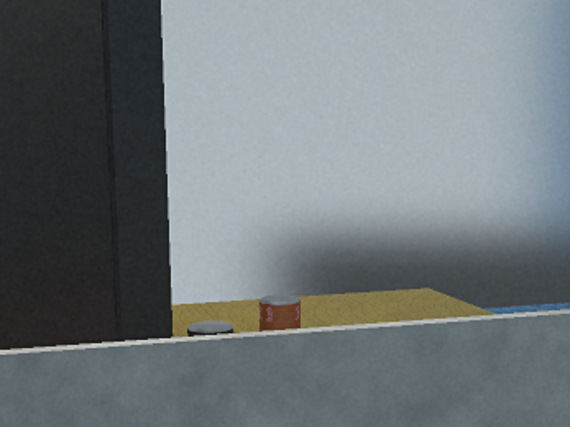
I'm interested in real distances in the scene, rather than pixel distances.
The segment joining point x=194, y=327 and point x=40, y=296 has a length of 33 centimetres.
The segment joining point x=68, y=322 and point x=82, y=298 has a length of 5 centimetres.
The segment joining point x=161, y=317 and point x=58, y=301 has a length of 18 centimetres.
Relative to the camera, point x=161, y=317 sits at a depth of 147 centimetres.
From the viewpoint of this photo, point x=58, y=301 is 139 centimetres away.
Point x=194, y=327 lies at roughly 163 centimetres from the camera.
